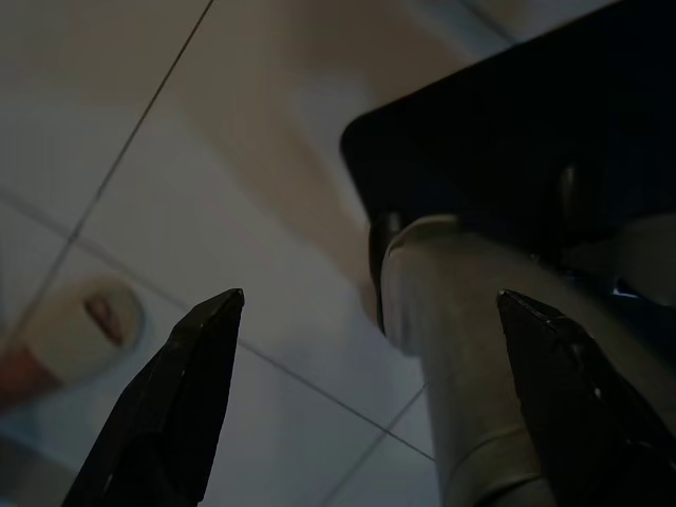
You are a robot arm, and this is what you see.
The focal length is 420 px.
The distance from the camera to the point at (236, 202) is 63.4 cm.
Of the point at (515, 295) and the point at (14, 340), nearest the camera position is the point at (515, 295).
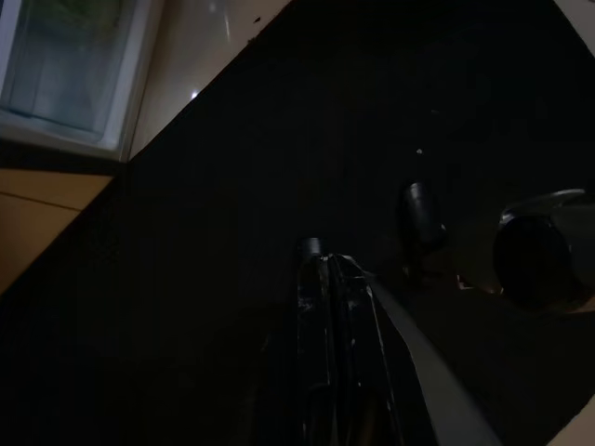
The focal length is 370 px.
The distance from the camera to the point at (194, 121) is 65.5 cm.
Of the point at (570, 24) and the point at (356, 312), nearest the camera position is the point at (356, 312).
